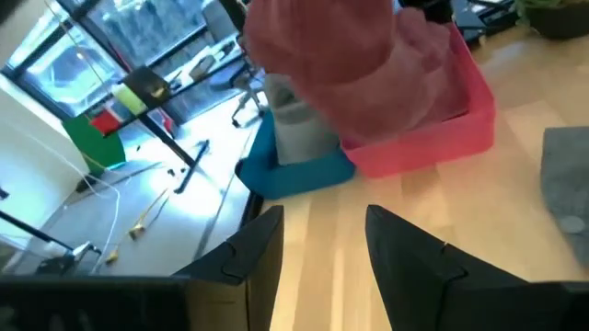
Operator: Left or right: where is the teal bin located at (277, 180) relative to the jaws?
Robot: left
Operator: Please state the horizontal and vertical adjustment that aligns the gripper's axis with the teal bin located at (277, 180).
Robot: 43 millimeters left, then 125 millimeters down
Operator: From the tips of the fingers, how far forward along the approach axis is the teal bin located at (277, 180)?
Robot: around 342 millimeters
